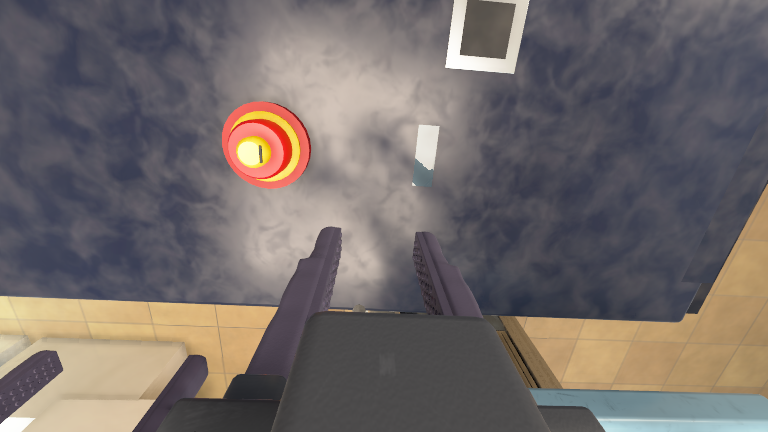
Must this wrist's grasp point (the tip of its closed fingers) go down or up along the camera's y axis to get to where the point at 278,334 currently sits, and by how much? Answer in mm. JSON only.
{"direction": "down", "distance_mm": 19}

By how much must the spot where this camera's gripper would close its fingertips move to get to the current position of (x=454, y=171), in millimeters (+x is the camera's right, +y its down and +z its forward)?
(93, -72, 207)

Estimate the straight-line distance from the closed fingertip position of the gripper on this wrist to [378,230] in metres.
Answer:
0.232

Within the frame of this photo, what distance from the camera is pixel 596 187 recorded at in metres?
0.389

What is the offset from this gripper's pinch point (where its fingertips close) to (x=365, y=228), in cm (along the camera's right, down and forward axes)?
(-2.1, 0.2, 23.0)

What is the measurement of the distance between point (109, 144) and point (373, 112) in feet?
1.032

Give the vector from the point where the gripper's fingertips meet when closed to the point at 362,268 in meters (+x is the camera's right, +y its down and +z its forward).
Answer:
(-0.027, 0.059, 0.252)

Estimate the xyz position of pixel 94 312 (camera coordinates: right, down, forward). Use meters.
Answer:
(-1.477, 0.492, 1.508)

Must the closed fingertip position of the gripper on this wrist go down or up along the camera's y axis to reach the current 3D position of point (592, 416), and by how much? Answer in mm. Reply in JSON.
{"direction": "down", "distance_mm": 24}

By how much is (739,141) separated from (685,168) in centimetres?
6.7

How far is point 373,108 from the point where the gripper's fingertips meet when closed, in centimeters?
22.7

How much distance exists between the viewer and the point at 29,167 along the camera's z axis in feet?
1.168

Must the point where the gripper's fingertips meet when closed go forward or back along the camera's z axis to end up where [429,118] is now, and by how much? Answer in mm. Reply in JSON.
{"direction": "forward", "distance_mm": 183}

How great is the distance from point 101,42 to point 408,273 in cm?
44.2

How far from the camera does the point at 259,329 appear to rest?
5.180 feet

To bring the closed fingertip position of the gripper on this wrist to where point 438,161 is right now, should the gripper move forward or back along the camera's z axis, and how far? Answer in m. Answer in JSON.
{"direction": "forward", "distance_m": 0.202}

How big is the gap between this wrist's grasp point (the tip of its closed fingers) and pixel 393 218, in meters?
0.227

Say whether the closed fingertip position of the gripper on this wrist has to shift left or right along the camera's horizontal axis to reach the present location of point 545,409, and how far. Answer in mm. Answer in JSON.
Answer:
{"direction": "right", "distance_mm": 35}

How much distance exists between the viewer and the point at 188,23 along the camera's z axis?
0.310m

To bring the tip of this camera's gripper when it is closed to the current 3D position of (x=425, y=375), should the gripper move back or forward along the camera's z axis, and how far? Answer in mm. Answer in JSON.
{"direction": "back", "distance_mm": 130}
